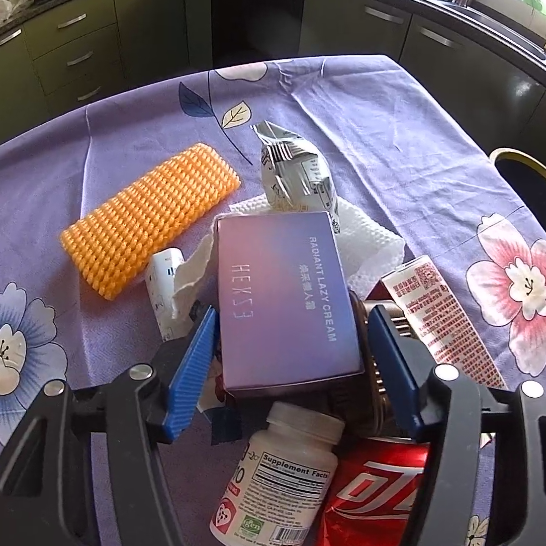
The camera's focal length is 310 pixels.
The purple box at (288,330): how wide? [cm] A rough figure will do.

5 centimetres

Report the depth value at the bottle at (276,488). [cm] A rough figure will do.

10 centimetres

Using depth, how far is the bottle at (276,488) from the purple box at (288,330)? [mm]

76 millimetres

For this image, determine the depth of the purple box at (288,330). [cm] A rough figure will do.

11 centimetres

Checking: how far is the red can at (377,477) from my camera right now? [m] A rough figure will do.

0.10 metres

